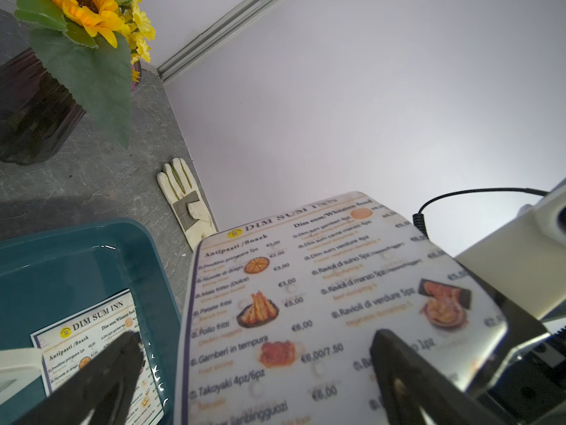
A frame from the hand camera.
Would taping a card over the right half of the image leave the dark vase mostly uncovered?
Yes.
To bring the dark vase horizontally closer to the white DIM SUM INN menu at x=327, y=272, is moving it leftward in the image the wrong way?
Yes.
If a lamp at the camera lit two equally pale objects, which would get less light, the dark vase or the white DIM SUM INN menu?
The dark vase.
If the image were displayed upside down on a monitor, which of the white DIM SUM INN menu or the dark vase would a viewer see further down the screen?
The dark vase.
